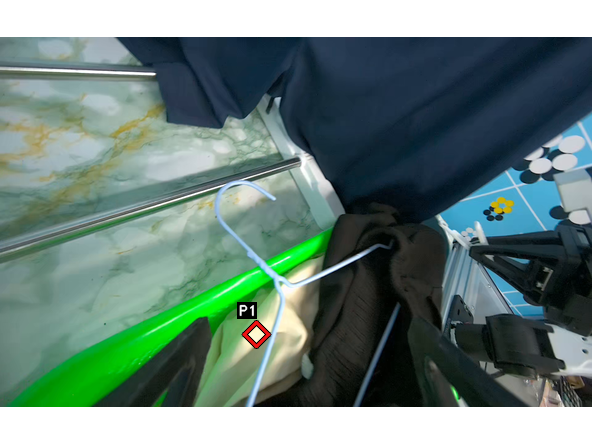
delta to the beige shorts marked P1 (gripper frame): 4.3cm left; 8.5cm down; 5.4cm forward.
